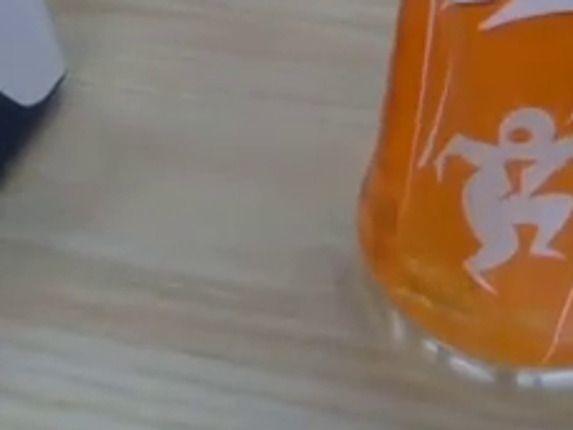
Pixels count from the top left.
Measured point to point, pixel x=31, y=380 and the bottle at x=564, y=59 are 13.6 cm apart.
The bottle at x=564, y=59 has a depth from the camera of 12.1 cm.
As for pixel x=121, y=220 and pixel x=157, y=426, the farther away is pixel x=121, y=220.
Along the camera's viewing axis, pixel x=370, y=416 is 18.5 cm out.
From the camera's viewpoint, the closer of pixel x=340, y=31 and pixel x=521, y=391 is pixel x=521, y=391.
Measured from the camera, pixel x=31, y=380 is 19.0 cm away.
The estimated distance from pixel x=521, y=391 to pixel x=370, y=416 is 3.4 cm.
The z-distance from the camera to pixel x=327, y=265 is 21.0 cm.
